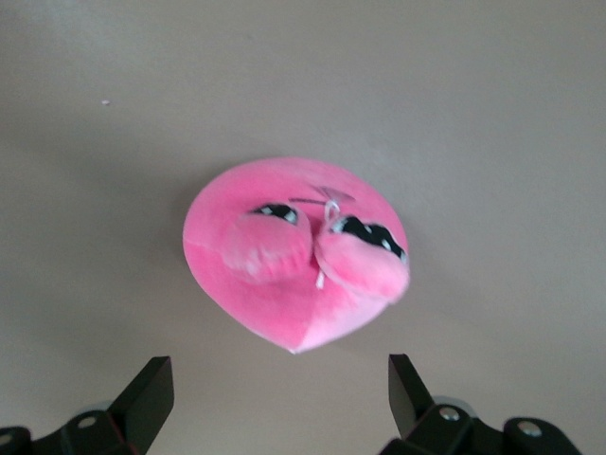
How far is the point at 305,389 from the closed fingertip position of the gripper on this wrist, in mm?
273

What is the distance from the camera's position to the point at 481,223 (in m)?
0.383

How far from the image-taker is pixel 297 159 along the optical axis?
1.154 feet

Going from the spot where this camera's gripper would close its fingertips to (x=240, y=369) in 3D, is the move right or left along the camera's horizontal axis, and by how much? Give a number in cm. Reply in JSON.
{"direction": "left", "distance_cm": 6.0}

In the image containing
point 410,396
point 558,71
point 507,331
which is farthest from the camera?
point 507,331

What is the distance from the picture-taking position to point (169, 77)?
0.356 meters

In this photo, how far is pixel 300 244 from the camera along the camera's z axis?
19.6 cm

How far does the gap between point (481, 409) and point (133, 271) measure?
0.418 metres

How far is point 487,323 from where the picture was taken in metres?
0.401

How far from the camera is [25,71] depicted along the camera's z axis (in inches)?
13.87

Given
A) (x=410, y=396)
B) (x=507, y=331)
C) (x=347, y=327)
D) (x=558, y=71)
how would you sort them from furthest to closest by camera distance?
(x=507, y=331) → (x=558, y=71) → (x=347, y=327) → (x=410, y=396)

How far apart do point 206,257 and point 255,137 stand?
0.491 feet

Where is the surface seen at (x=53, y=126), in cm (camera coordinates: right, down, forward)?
(-25.0, -10.2, 36.0)

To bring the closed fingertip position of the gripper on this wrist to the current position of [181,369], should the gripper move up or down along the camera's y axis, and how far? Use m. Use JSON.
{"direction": "down", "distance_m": 0.095}

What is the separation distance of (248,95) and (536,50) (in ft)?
0.940

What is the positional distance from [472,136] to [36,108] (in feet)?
1.426

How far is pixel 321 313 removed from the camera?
0.785ft

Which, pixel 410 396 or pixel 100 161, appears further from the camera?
pixel 100 161

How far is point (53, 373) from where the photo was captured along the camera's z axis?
400mm

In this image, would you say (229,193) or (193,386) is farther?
(193,386)

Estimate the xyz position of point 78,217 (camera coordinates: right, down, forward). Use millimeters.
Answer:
(-234, -12, 375)

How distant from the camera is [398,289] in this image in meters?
0.206

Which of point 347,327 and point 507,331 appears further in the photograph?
point 507,331

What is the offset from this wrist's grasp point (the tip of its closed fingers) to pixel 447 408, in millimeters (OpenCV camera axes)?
(52, -7, -58)

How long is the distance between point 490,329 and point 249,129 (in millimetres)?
336

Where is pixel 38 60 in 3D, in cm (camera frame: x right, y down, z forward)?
(-25.8, -16.3, 35.1)

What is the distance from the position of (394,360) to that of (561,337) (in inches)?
14.56
